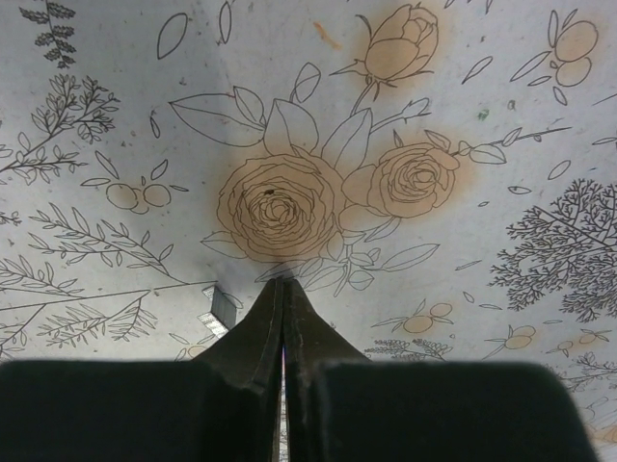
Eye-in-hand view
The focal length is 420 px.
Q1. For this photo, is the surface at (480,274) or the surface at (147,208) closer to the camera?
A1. the surface at (147,208)

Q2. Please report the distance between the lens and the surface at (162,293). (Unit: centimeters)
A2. 14.8 centimeters

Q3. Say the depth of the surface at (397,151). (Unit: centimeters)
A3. 12.2 centimeters

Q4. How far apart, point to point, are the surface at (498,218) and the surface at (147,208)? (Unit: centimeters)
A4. 11.3 centimeters

